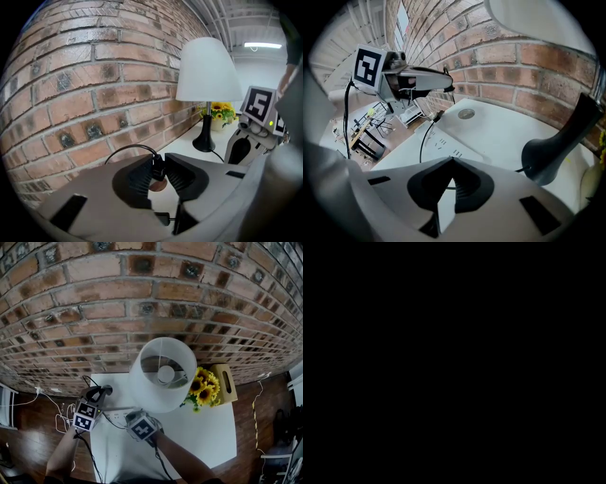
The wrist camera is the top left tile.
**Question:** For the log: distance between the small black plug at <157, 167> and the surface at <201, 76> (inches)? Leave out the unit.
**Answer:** 7.5

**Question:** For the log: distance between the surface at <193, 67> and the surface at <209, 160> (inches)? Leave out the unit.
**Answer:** 10.8

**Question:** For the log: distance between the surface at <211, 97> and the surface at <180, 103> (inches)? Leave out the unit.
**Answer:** 7.7

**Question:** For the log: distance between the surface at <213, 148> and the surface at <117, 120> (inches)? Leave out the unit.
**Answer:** 13.4

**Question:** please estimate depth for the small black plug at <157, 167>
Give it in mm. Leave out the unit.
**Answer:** 96

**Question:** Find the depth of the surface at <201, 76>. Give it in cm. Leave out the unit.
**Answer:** 12.5

